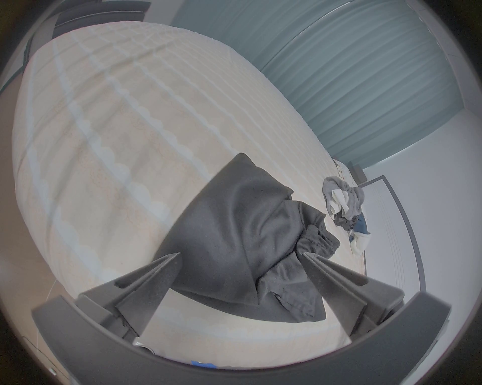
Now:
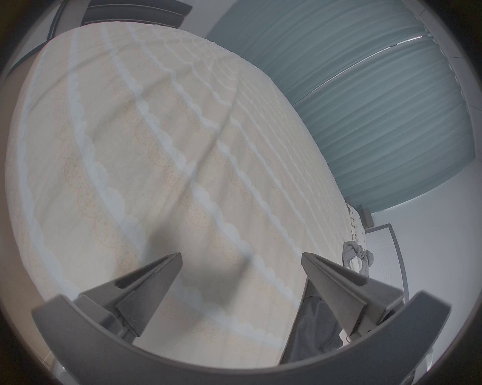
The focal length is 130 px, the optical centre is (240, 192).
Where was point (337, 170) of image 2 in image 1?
[319, 127]
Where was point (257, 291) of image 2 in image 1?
[132, 127]
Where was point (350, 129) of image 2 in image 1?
[324, 84]
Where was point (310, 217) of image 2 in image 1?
[246, 118]
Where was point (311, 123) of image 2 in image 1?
[283, 83]
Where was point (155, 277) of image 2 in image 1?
on the gripper
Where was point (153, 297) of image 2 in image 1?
on the gripper
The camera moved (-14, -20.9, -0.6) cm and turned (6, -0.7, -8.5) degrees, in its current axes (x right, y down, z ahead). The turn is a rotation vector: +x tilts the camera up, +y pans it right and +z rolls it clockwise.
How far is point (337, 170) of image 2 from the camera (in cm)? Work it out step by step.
In image 1: (319, 127)
Lens distortion: too large to triangulate
Estimated depth ≈ 132.6 cm
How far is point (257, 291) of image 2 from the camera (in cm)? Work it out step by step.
In image 1: (132, 127)
Lens distortion: too large to triangulate
Estimated depth ≈ 13.6 cm
